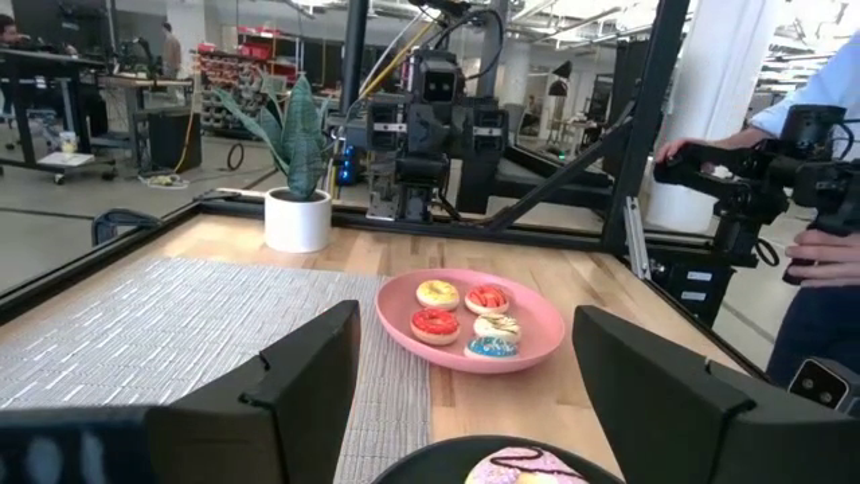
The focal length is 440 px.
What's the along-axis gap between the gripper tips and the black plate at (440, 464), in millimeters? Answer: About 94 mm along the axis.
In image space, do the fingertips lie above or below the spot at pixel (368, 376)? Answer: In the image, the fingertips are above the spot at pixel (368, 376).
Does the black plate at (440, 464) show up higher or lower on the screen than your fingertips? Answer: The black plate at (440, 464) is lower in the photo.
